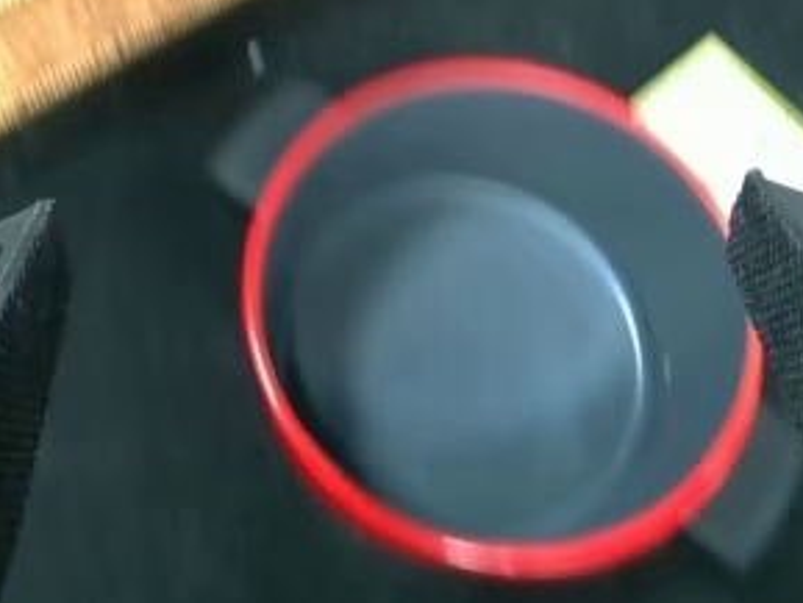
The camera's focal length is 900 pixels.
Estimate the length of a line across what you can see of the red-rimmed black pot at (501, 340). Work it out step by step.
Actual size ≈ 15.1 cm
Edges: (445, 63), (556, 576)
Size in pixels = √((556 − 445)² + (576 − 63)²) = 525 px
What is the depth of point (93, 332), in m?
0.31
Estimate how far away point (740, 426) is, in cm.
23.8
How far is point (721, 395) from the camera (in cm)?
25.1
